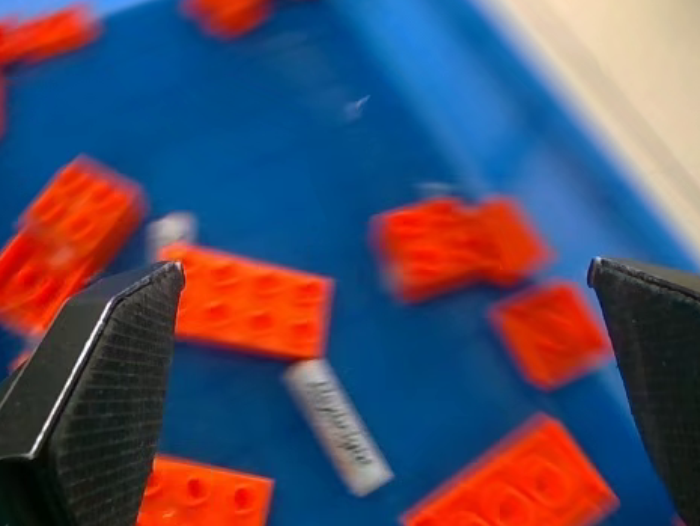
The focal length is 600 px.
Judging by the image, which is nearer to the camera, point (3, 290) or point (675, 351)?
point (675, 351)

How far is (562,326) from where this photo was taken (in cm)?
21.3

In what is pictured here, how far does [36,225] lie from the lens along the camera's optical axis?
0.20 meters

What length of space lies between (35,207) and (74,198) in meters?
0.01

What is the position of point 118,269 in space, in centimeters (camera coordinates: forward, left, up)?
(21.4, 8.6, -0.2)

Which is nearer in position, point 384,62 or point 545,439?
point 545,439

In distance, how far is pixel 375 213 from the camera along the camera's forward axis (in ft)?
0.78

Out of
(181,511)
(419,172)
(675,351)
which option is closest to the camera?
(675,351)

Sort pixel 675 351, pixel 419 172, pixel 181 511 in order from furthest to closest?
pixel 419 172 → pixel 181 511 → pixel 675 351

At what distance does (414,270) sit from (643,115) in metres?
0.15

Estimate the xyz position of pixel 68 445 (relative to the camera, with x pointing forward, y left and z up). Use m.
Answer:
(0.058, 0.029, -0.019)

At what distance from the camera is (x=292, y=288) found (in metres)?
0.21

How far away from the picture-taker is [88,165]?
0.765 feet

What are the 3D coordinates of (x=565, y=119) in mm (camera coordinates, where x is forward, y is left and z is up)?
(205, -72, 48)

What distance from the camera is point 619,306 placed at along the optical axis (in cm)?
9.7

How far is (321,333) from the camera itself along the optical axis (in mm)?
214

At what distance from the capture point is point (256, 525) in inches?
6.81

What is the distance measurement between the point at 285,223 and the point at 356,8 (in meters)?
0.11

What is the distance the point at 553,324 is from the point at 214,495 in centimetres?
12.7

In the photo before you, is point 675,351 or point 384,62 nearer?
point 675,351

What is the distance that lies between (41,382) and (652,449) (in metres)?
0.08

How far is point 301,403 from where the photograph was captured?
0.667 feet

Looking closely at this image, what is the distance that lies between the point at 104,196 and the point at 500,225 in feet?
0.48
